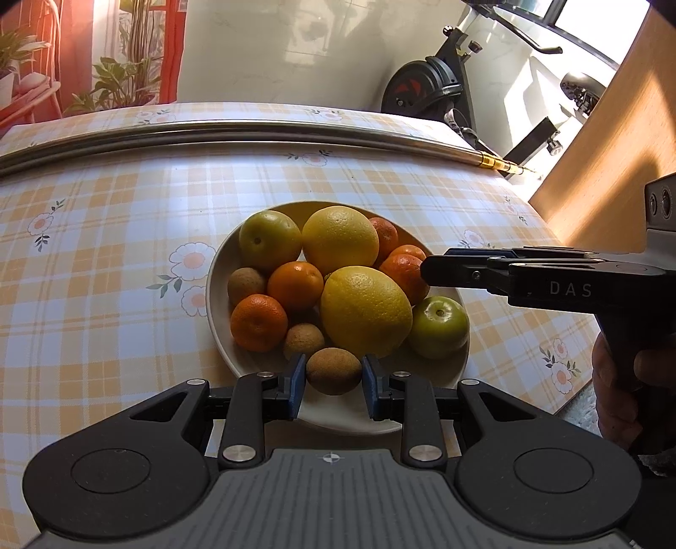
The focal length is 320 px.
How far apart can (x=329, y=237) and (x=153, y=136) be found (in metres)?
0.259

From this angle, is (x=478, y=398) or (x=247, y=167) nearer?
(x=478, y=398)

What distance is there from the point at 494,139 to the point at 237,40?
1195 mm

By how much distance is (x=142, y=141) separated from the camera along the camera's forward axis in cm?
29.0

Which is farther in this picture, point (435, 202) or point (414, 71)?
point (414, 71)

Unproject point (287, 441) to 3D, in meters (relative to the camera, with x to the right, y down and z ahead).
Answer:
(-0.028, 0.097, 0.179)

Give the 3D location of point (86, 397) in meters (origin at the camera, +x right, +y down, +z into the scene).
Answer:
(-0.157, 0.071, 0.147)

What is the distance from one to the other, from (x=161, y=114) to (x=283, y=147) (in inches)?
7.99

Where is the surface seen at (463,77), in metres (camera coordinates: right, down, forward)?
(0.504, -0.802, 0.943)

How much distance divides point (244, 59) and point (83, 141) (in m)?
1.178

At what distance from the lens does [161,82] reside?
83.2 centimetres

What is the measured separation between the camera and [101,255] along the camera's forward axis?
0.687ft

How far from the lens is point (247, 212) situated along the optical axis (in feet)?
0.929

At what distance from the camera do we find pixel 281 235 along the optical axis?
213mm

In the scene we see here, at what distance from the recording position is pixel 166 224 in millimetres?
247

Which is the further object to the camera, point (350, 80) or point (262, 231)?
point (350, 80)

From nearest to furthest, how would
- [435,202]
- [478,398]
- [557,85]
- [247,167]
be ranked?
[478,398], [247,167], [435,202], [557,85]

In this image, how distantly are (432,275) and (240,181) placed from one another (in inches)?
8.80

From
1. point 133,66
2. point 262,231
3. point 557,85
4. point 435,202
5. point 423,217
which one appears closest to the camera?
point 262,231

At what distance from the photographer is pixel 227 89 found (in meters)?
1.180

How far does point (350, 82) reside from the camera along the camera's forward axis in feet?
4.467

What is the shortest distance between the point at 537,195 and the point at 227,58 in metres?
1.292

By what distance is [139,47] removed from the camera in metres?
0.640
